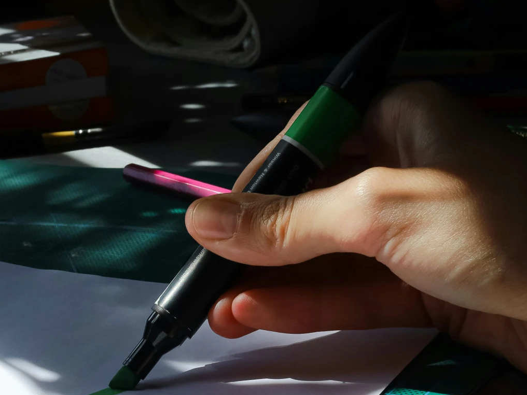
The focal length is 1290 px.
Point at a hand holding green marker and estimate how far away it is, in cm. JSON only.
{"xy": [272, 178], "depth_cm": 38.5}
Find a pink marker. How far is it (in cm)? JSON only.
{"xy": [170, 181], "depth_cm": 48.1}
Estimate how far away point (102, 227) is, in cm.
46.3
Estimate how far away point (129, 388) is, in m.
0.38
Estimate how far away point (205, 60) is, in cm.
63.9
